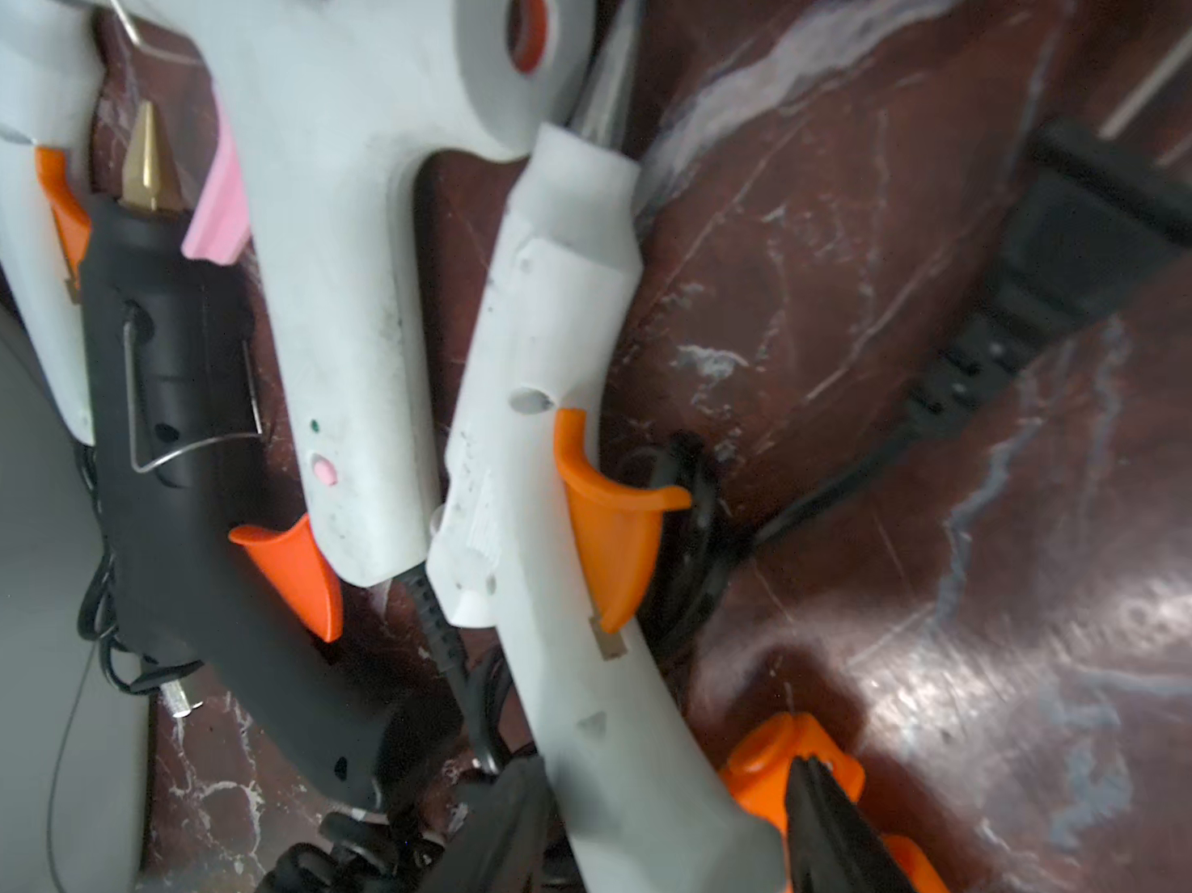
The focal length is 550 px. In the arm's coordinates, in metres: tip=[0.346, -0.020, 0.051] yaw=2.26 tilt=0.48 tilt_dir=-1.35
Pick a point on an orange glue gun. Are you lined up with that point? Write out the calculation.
Orange glue gun: at (774, 748)
Where the gripper would land: (665, 788)
Error right in the image ≈ 0.013 m
Error up in the image ≈ -0.008 m, ignoring height (the point only appears above the landing spot because of the viewpoint)
Image right, in the arm's axes = (cos(yaw), sin(yaw)) = (cos(2.26), sin(2.26)) = (-0.636, 0.772)
Image up, in the arm's axes = (-sin(yaw), cos(yaw)) = (-0.772, -0.636)
Move = error right * image right + error up * image up = 0.013 * (-0.636, 0.772) + (-0.008) * (-0.772, -0.636) = (-0.002, 0.015) m
New position = tip + move = (0.346, -0.020) + (-0.002, 0.015) = (0.344, -0.005) m
Distance to move = sqrt((-0.002)^2 + 0.015^2) = 0.015 m
Lined up (within 0.02 m)? 0.015 < 0.02, so yes
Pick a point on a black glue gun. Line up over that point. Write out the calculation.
Black glue gun: at (177, 469)
Where the gripper would land: (665, 788)
Error right in the image ≈ -0.168 m
Error up in the image ≈ 0.032 m
Image right, in the arm's axes = (cos(yaw), sin(yaw)) = (cos(2.26), sin(2.26)) = (-0.636, 0.772)
Image up, in the arm's axes = (-sin(yaw), cos(yaw)) = (-0.772, -0.636)
Move = error right * image right + error up * image up = -0.168 * (-0.636, 0.772) + 0.032 * (-0.772, -0.636) = (0.082, -0.150) m
New position = tip + move = (0.346, -0.020) + (0.082, -0.150) = (0.428, -0.170) m
Distance to move = sqrt(0.082^2 + (-0.150)^2) = 0.171 m
Lined up before moving (within 0.02 m)? 0.171 >= 0.02, so no
